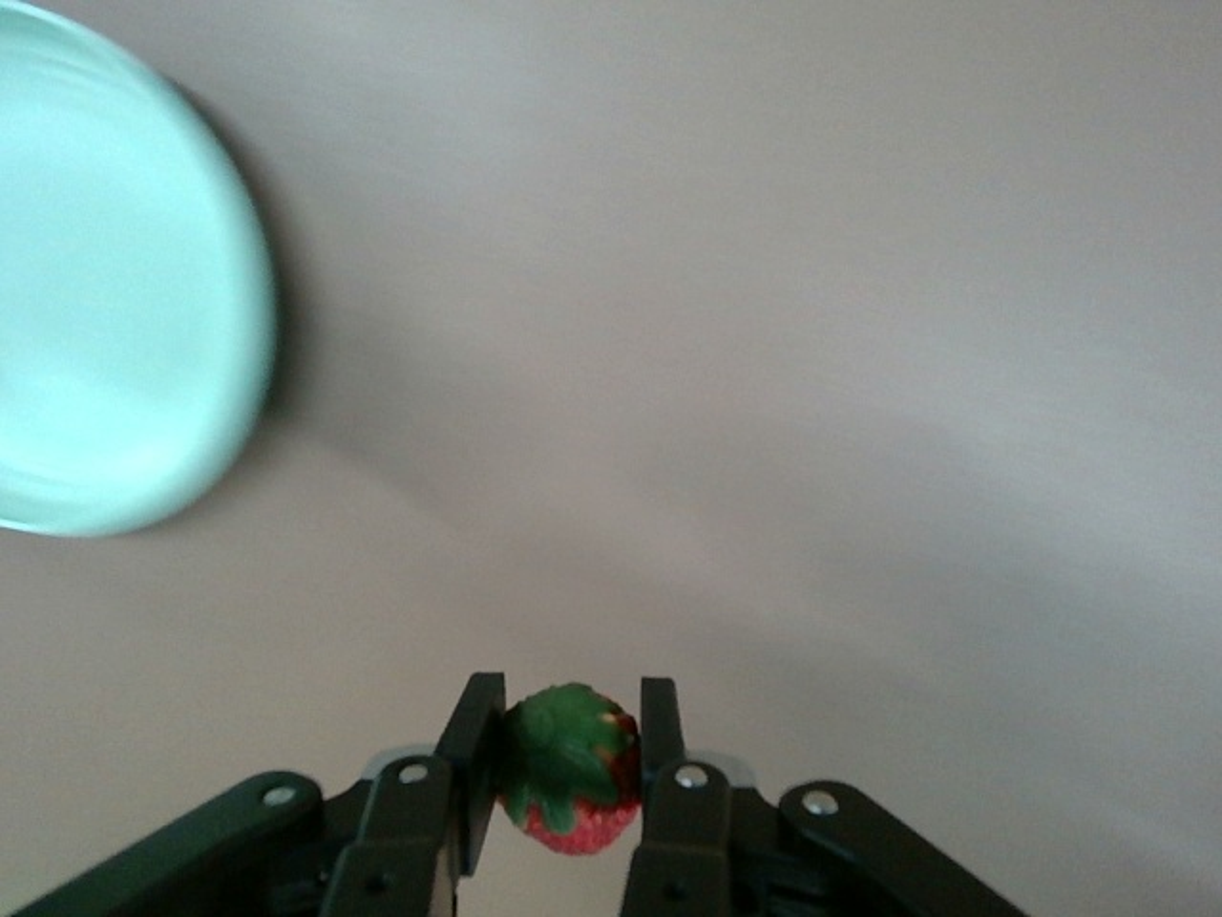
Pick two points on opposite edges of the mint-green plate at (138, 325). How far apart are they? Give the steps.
Real span ≈ 17.6 cm
Edge pixels: (137, 62), (137, 528)
Span in the image = 528 − 62 = 466 px
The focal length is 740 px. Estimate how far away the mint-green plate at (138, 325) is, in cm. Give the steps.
Distance from the camera = focal length × real span ÷ span in the image = 740 × 17.6 ÷ 466 = 27.9 cm
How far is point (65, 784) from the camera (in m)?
0.36
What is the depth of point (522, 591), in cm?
32.0
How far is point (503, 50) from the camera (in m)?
0.27
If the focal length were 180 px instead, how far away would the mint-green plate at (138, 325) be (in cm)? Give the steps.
Distance from the camera = focal length × real span ÷ span in the image = 180 × 17.6 ÷ 466 = 6.8 cm
